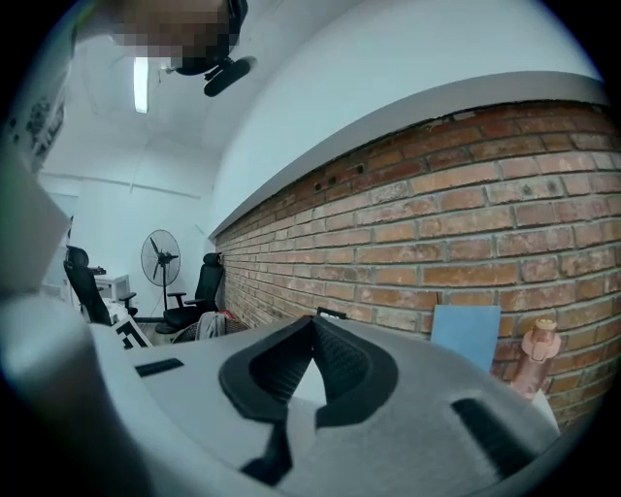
(1) What distance is point x=274, y=285 from the camera at? Use cm.
Solution: 74.9 centimetres
(2) If you measured from the camera, would point x=303, y=123 or point x=391, y=208 be closer?
Solution: point x=391, y=208
(3) Estimate the distance between the camera and point x=181, y=244. Use cm.
Solution: 188.2 centimetres
(4) Estimate the distance between the camera and point x=336, y=288. Use cm.
Solution: 47.8 centimetres
